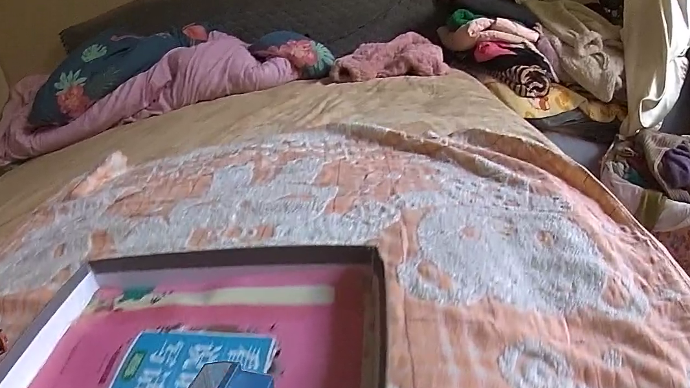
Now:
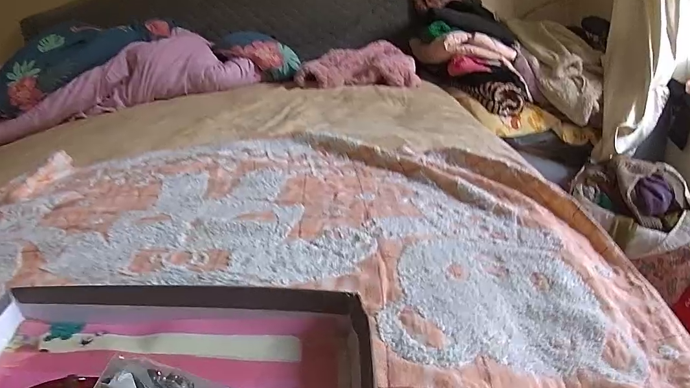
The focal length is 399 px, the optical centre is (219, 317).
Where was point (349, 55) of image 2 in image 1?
[379, 48]
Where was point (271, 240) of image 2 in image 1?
[309, 215]
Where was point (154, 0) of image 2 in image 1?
[189, 6]
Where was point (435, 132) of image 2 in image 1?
[460, 116]
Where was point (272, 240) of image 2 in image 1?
[310, 215]
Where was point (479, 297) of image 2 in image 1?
[488, 251]
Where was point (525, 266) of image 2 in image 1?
[533, 225]
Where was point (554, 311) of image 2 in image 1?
[557, 261]
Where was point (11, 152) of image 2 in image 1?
[65, 157]
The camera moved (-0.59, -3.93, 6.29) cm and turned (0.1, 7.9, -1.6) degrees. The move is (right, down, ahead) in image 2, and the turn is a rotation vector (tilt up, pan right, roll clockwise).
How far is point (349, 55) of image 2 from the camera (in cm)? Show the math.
Same point in image 1: (379, 48)
Lens distortion: too large to triangulate
Estimated depth ~ 110.3 cm
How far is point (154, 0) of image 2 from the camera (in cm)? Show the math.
Same point in image 1: (189, 6)
Lens distortion: too large to triangulate
Estimated depth ~ 147.5 cm
